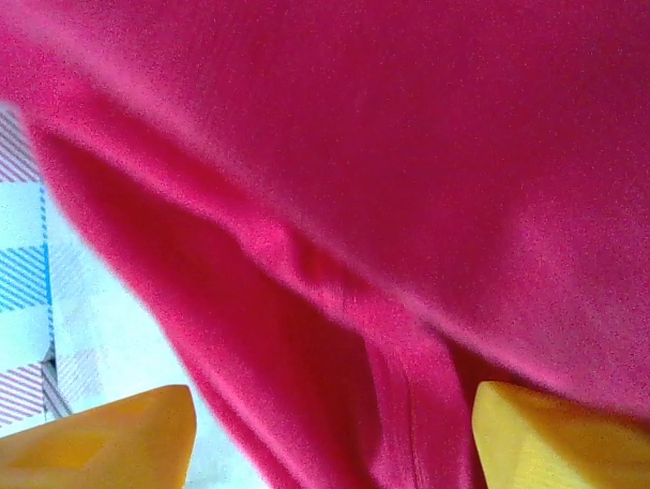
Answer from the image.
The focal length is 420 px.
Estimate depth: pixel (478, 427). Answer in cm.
That's 9.0 cm.
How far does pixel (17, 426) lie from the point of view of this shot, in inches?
Looks like 23.9 in.
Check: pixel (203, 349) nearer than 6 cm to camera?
Nope.
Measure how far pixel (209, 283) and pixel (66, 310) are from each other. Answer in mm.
Estimated: 440 mm.
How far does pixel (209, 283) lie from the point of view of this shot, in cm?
I'd say 14.1 cm.
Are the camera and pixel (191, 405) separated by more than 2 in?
Yep.
